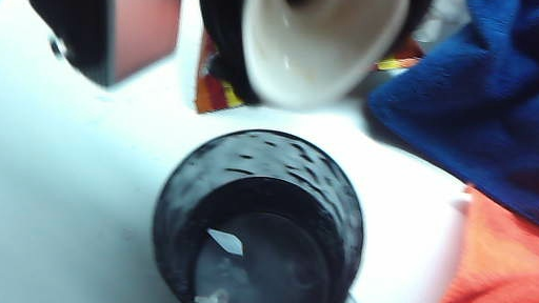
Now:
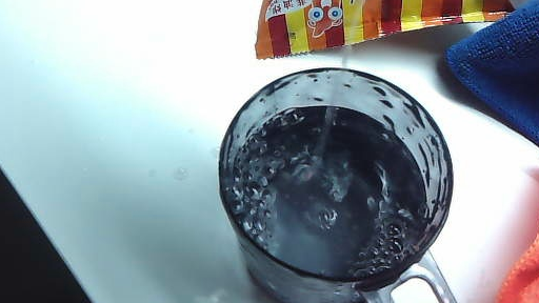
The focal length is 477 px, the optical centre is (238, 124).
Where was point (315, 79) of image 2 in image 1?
[242, 138]
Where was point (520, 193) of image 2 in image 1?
[446, 224]
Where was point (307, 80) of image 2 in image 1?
[235, 140]
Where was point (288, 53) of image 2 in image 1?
[226, 106]
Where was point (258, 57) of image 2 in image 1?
[199, 111]
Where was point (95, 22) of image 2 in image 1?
[36, 88]
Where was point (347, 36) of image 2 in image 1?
hidden
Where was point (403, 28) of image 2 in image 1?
hidden
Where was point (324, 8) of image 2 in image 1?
hidden
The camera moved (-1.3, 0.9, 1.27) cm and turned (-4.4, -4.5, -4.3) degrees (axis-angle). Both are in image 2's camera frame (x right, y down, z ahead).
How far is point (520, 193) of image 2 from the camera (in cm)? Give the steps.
Same point in image 1: (446, 224)
Lens distortion: small
Corrected for the turn = (446, 224) rotated by (4.4, 4.5, 4.3) degrees = (482, 206)
Disparity in x = 482 - 520 = -38 px
Pixels from centre = 482 - 238 = 244 px
Depth = (focal length * move right - pixels from centre * move ahead) / disparity = (477 * (-1.3) - 244 * 1.27) / (-38) = (-620.1 - 309.88) / (-38) = -929.98 / (-38) = 24.5 cm
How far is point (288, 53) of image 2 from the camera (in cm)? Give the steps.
Same point in image 1: (226, 106)
Lens distortion: small
Corrected for the turn = (226, 106) rotated by (4.4, 4.5, 4.3) degrees = (266, 70)
Disparity in x = 266 - 288 = -22 px
Pixels from centre = 266 - 238 = 28 px
Depth = (focal length * move right - pixels from centre * move ahead) / disparity = (477 * (-1.3) - 28 * 1.27) / (-22) = (-620.1 - 35.56) / (-22) = -655.66 / (-22) = 29.8 cm
